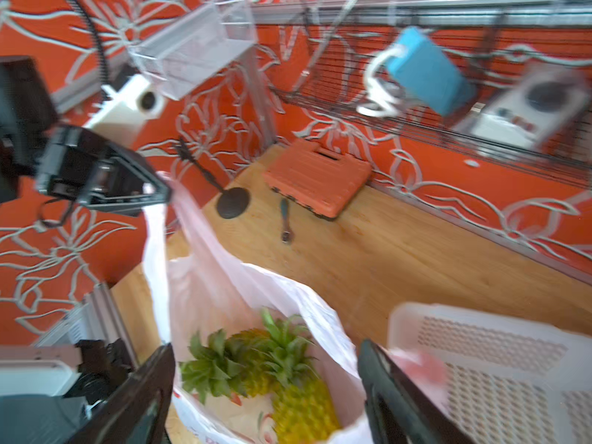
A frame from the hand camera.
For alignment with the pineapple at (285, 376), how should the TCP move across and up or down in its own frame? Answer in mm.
Right 23 mm, then down 258 mm.
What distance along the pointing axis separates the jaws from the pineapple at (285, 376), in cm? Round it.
Roughly 16 cm.
